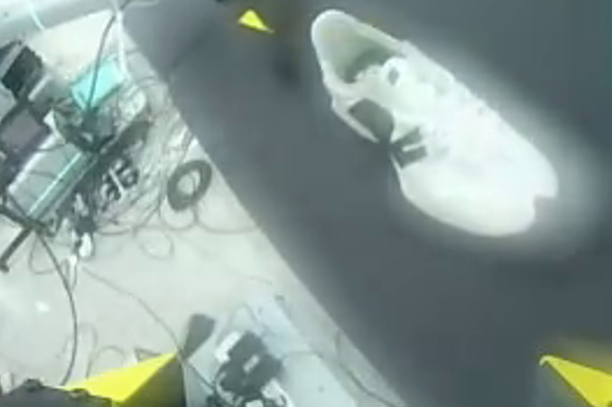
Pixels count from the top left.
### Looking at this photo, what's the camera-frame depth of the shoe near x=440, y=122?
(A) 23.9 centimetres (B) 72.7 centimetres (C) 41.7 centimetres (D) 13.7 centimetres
(C) 41.7 centimetres

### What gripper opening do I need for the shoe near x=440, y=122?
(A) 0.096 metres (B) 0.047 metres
(A) 0.096 metres

